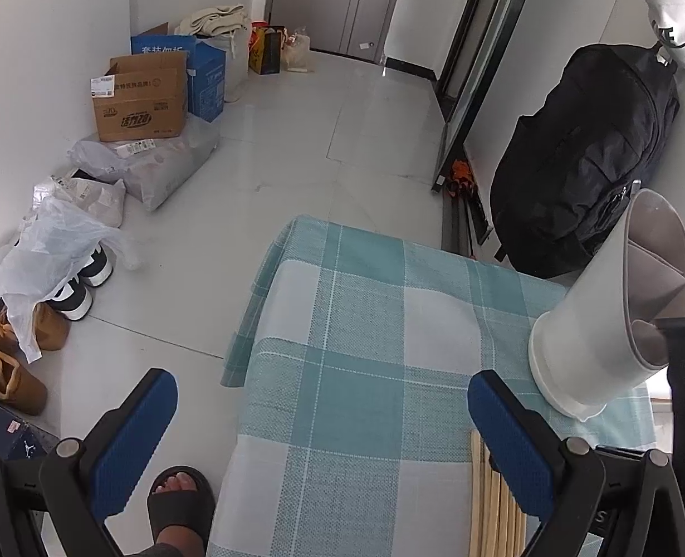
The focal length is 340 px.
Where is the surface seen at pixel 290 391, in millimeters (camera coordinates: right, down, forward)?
(-33, 74, 214)

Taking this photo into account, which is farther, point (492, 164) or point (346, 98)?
point (346, 98)

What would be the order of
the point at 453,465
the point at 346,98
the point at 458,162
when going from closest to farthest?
the point at 453,465, the point at 458,162, the point at 346,98

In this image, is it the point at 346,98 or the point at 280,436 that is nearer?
the point at 280,436

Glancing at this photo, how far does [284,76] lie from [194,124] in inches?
34.29

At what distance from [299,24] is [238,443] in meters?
2.54

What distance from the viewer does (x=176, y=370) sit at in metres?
0.60

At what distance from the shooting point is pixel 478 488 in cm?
19.5

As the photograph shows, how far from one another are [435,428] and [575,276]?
1.747ft

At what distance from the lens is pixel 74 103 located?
0.64 m

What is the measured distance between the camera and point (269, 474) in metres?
0.18

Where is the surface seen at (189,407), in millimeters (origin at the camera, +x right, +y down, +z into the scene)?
(-285, 244, 567)

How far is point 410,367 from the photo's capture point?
0.25 metres

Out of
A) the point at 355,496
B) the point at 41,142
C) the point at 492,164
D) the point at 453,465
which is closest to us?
the point at 355,496

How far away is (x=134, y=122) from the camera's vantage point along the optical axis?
2.487 feet

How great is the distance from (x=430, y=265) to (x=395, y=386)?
129 mm

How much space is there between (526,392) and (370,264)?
7.08 inches

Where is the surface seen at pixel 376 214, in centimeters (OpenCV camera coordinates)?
(10.2, -19.0, 100.4)

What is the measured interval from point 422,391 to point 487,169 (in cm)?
104.0

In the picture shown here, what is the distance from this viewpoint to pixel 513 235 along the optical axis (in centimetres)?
57.3

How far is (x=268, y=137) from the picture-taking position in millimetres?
1153

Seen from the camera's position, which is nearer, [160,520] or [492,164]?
[160,520]

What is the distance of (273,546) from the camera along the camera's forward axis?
0.490 feet
